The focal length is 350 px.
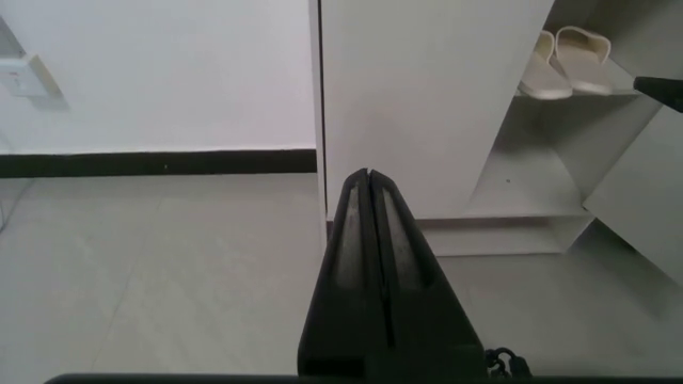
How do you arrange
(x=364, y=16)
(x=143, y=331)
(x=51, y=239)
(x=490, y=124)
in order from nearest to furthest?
1. (x=364, y=16)
2. (x=490, y=124)
3. (x=143, y=331)
4. (x=51, y=239)

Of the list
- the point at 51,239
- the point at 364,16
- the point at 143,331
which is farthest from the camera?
the point at 51,239

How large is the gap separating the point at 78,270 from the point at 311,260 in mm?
501

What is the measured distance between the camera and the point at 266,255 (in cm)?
76.5

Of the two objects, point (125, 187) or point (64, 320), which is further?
point (125, 187)

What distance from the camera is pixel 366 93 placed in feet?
1.512

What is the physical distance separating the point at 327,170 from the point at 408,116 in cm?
15.1

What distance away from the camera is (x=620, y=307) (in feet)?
2.345

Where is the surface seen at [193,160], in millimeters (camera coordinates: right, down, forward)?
(-362, -90, 866)

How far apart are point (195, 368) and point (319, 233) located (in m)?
0.360

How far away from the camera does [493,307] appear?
28.17 inches

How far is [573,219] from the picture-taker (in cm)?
71.5

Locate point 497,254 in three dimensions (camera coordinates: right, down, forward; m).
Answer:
(0.364, 0.132, 0.782)

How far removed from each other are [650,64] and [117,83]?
98.7 cm

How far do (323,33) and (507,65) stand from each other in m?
0.241

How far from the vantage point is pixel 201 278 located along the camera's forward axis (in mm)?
729

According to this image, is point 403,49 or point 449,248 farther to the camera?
point 449,248

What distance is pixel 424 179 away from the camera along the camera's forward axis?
0.585 meters

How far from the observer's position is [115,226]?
80.7cm

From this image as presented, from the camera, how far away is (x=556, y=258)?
0.786m

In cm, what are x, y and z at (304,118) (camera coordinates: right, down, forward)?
(-7.9, -18.3, 81.5)

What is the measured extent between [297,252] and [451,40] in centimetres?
52.7

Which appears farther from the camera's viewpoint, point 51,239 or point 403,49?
point 51,239
